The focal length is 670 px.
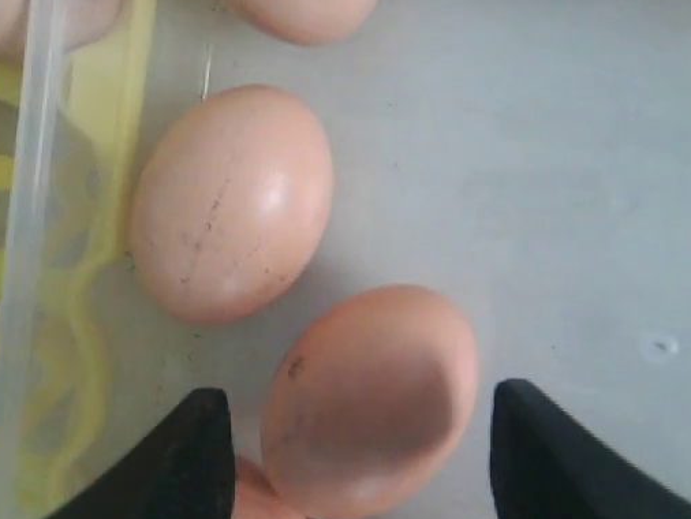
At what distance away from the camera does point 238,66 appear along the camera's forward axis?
17.9cm

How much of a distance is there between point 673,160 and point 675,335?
4.1 centimetres

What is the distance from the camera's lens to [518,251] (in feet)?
0.550

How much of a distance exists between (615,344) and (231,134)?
103 millimetres

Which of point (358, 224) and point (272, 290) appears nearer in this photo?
point (272, 290)

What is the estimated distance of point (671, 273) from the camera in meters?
0.160

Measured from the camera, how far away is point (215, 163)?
0.136 metres

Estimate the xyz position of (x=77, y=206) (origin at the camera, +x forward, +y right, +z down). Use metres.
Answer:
(0.147, -0.058, -0.011)

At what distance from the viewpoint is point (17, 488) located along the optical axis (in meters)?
0.147

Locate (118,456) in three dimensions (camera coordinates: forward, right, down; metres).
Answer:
(0.185, -0.061, 0.053)

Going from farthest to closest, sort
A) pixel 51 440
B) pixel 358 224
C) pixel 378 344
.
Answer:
1. pixel 358 224
2. pixel 51 440
3. pixel 378 344

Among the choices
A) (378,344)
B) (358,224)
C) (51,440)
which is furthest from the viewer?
(358,224)

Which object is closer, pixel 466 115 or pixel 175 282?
pixel 175 282

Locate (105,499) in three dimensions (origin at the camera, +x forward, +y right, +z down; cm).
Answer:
(8.2, -2.9, 2.9)

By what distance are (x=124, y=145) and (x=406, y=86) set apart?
7.0 cm

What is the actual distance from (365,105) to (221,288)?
0.064 meters

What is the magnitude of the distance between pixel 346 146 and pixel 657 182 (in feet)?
0.249

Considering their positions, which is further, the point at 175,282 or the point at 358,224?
the point at 358,224

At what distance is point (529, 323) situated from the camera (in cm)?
16.8

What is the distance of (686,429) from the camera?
16.1 centimetres

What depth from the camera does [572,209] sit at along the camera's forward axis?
0.537ft

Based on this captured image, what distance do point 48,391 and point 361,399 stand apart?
0.073m

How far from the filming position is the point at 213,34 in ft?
0.579
